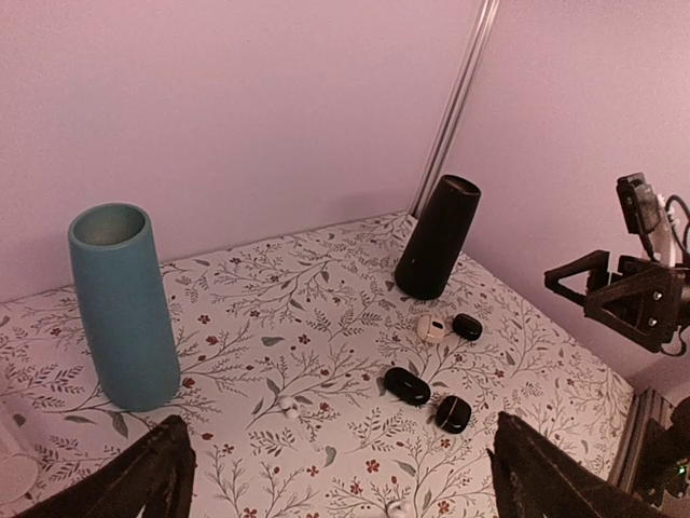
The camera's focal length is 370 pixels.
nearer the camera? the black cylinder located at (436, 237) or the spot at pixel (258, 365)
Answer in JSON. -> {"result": "spot at pixel (258, 365)"}
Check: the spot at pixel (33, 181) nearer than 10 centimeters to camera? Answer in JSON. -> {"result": false}
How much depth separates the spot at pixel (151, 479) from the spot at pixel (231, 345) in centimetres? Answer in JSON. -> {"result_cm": 39.2}
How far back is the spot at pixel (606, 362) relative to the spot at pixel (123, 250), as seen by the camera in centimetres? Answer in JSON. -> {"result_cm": 39.9}
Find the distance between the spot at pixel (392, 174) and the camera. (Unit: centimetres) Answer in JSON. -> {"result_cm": 82.9}
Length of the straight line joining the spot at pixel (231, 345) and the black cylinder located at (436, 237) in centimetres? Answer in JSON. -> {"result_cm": 35.4}
